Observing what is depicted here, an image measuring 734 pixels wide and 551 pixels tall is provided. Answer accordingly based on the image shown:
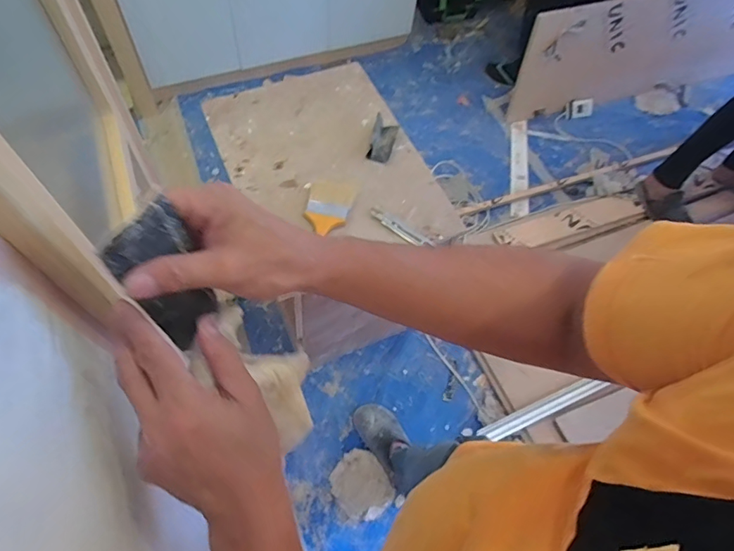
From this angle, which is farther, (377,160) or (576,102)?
(576,102)

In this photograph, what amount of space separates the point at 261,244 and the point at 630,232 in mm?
1853

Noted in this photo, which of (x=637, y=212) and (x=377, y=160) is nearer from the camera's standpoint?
(x=377, y=160)

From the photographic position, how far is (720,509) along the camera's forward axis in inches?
7.92

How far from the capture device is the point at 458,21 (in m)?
2.39

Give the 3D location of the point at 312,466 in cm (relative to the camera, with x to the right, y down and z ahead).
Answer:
(-15.9, 54.3, 131.3)

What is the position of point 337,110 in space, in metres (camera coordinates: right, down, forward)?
(-0.076, -0.412, 1.158)

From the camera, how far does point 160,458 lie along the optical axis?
0.917 feet

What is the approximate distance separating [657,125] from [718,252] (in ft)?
7.83

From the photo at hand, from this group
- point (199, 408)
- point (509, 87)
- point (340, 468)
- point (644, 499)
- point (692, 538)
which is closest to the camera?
point (692, 538)

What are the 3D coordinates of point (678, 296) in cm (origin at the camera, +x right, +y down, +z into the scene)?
(18.3, 1.3, 29.1)

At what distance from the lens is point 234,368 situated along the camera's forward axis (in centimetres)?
31.7

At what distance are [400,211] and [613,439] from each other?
0.82m

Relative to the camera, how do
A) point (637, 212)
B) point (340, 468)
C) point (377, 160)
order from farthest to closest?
point (637, 212) → point (340, 468) → point (377, 160)

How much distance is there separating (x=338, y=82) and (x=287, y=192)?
1.288ft

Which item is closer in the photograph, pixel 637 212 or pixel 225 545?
pixel 225 545

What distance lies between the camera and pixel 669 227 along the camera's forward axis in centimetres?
33.4

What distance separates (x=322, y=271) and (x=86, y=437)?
19.0 cm

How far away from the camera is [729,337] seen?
248mm

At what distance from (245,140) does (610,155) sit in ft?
5.70

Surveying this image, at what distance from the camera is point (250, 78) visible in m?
2.05

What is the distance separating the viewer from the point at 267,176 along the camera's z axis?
1.06 metres

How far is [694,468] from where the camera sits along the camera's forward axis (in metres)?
0.21
